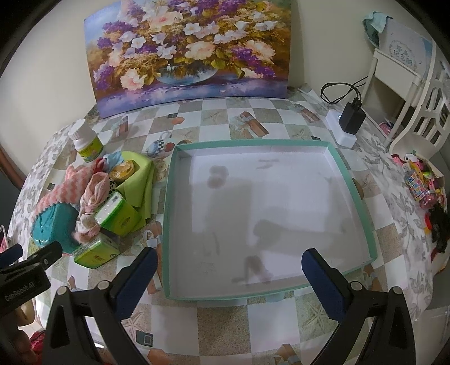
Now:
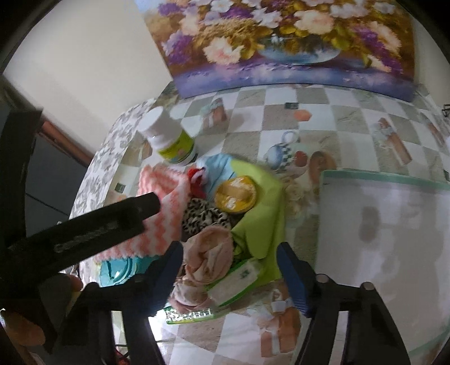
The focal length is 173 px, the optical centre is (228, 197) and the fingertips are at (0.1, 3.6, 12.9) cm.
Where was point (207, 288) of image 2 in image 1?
[95, 214]
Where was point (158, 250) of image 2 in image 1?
[71, 199]
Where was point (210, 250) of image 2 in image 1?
[96, 184]
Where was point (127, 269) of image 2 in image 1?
[51, 213]
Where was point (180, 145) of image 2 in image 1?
[93, 146]
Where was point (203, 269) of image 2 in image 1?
[92, 197]
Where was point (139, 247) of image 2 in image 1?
[61, 196]
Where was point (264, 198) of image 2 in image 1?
[139, 169]
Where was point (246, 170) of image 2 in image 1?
[130, 156]
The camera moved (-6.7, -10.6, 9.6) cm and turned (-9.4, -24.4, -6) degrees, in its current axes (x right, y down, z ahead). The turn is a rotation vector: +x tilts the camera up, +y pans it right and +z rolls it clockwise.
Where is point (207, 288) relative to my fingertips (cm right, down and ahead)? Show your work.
Same point in image 1: (95, 214)
Lens distortion: too large to triangulate
Depth by eye ≈ 13.6 cm
Right of the camera ≈ -1.8 cm
Down from the camera ≈ 8.0 cm
Offset = (right, down, depth) - fingertips = (-1.8, 8.0, 13.6) - (0.1, 3.6, 12.9) = (-1.9, 4.4, 0.7) cm
Is that point where the fingertips would close? no
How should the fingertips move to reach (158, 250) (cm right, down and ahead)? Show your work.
Same point in image 1: (71, 199)
Lens distortion: too large to triangulate
Depth by eye ≈ 15.7 cm
Right of the camera ≈ -7.0 cm
Down from the camera ≈ 5.2 cm
Offset = (right, down, depth) - fingertips = (-7.0, 5.2, 15.7) - (0.1, 3.6, 12.9) = (-7.1, 1.6, 2.8) cm
Is that point where the fingertips would close? no
